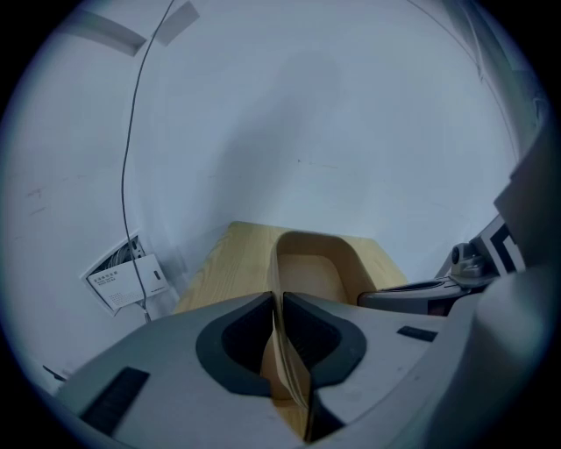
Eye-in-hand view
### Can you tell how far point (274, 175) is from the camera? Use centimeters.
Approx. 41.4 centimeters

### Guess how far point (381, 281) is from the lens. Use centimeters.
Approx. 30.2 centimeters

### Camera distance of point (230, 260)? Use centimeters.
Approx. 31.7 centimeters

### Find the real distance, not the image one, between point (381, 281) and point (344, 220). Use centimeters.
Approx. 25.0 centimeters

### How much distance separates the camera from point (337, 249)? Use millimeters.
Approx. 169 millimeters

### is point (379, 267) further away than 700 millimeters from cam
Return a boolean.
False

